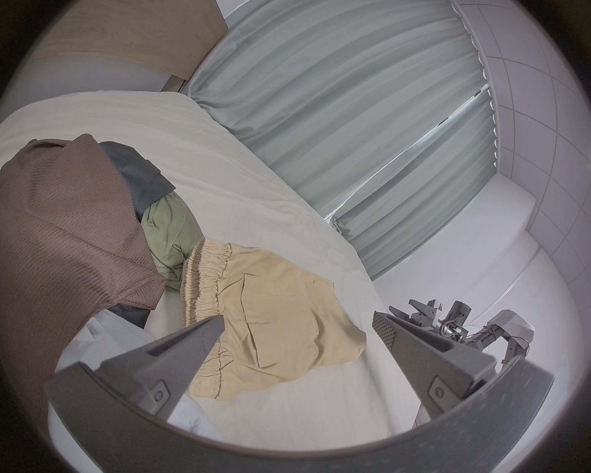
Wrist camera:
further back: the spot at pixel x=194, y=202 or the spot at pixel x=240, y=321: The spot at pixel x=194, y=202.
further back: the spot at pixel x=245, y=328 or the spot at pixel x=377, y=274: The spot at pixel x=377, y=274.
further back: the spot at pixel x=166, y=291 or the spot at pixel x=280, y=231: The spot at pixel x=280, y=231.
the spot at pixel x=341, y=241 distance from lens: 131.5 cm.
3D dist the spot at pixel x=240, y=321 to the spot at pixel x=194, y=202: 24.3 cm.
